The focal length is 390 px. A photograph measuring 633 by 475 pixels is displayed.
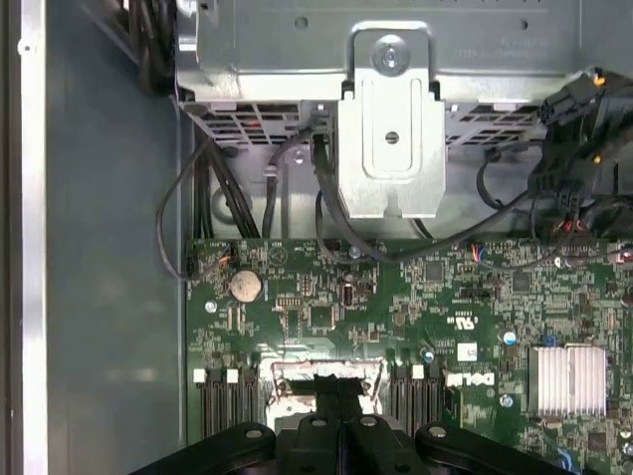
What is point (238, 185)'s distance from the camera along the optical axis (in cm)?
27.6

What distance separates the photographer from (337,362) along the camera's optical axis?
0.259 m

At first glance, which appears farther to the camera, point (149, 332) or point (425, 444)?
point (149, 332)

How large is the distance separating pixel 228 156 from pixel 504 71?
0.583ft

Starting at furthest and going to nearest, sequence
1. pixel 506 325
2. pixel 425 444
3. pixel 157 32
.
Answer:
pixel 506 325 → pixel 157 32 → pixel 425 444

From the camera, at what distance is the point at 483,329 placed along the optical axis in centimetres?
26.0

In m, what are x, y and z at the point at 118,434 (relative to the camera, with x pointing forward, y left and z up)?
(0.174, 0.089, -0.089)

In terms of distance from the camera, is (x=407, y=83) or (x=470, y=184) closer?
(x=407, y=83)

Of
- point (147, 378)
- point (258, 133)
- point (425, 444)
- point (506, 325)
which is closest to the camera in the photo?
point (425, 444)

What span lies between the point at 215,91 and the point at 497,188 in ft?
0.657

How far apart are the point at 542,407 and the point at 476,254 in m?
0.112

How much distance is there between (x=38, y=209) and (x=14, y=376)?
0.048 meters

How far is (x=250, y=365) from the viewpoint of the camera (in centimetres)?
25.8

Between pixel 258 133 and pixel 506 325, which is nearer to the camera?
pixel 258 133

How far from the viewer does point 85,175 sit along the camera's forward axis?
0.489ft

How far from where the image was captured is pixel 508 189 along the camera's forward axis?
276 mm

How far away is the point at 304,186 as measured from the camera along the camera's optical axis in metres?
0.274

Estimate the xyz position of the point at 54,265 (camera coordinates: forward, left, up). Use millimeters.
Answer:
(131, 88, -9)

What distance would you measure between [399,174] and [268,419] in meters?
0.182

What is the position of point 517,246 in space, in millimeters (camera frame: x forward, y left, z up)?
(261, -134, -6)

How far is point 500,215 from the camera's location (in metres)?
0.244

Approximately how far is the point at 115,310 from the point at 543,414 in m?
0.267

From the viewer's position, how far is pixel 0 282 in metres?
0.110
